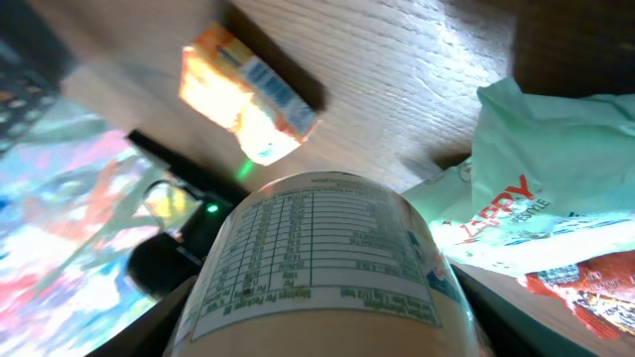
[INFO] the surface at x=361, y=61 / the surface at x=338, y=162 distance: 8.8 cm
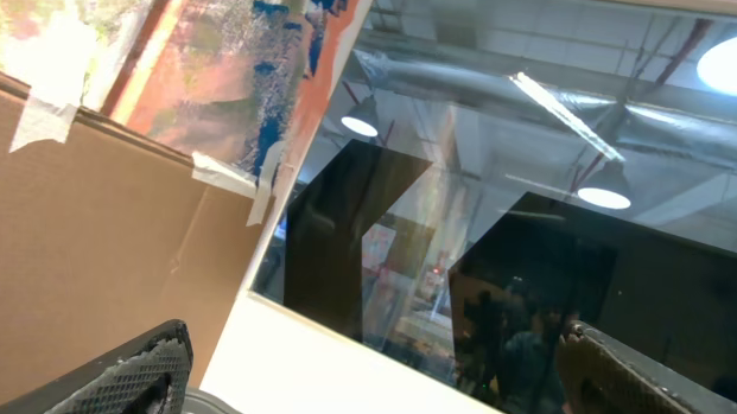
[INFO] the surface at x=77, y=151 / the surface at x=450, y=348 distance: 69.0 cm
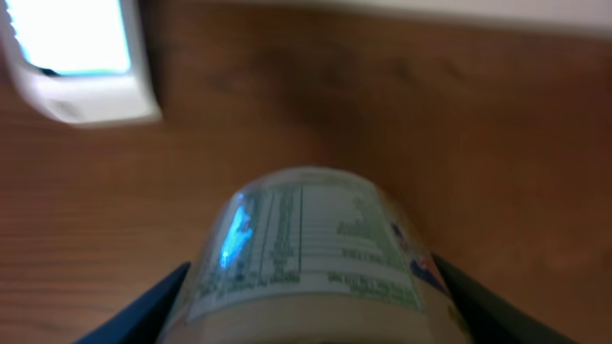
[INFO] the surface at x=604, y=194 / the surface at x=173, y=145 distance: 59.0 cm
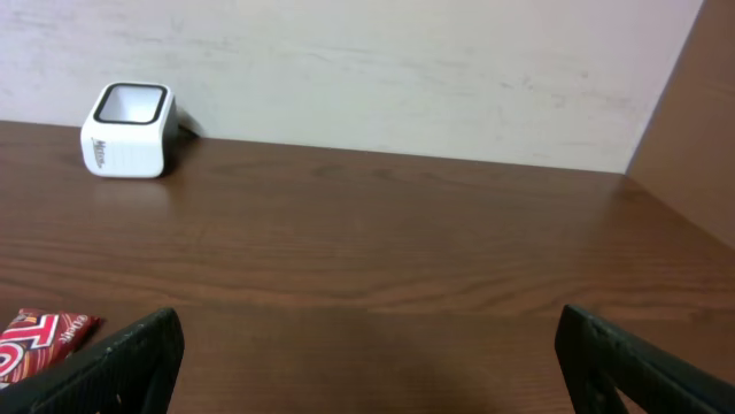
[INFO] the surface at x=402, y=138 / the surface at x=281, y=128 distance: 18.6 cm
